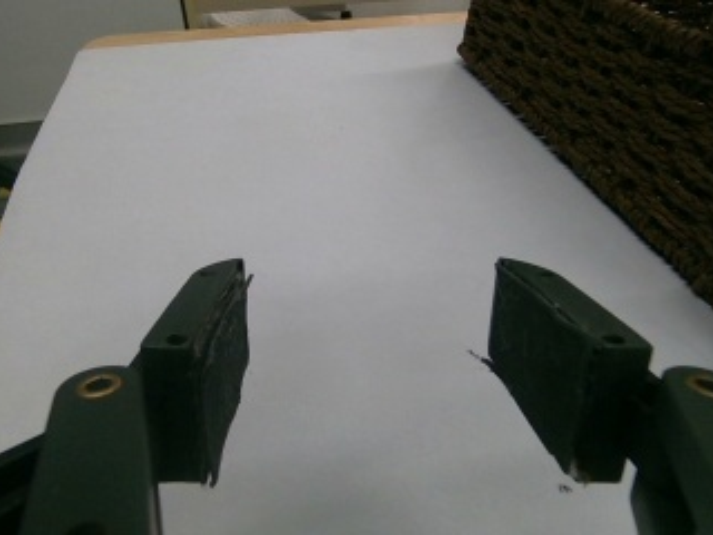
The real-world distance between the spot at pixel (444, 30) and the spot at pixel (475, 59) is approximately nine centimetres.
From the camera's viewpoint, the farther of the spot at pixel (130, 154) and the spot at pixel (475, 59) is the spot at pixel (475, 59).
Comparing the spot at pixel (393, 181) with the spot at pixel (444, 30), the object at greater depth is the spot at pixel (444, 30).
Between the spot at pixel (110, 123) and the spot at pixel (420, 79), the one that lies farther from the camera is the spot at pixel (420, 79).
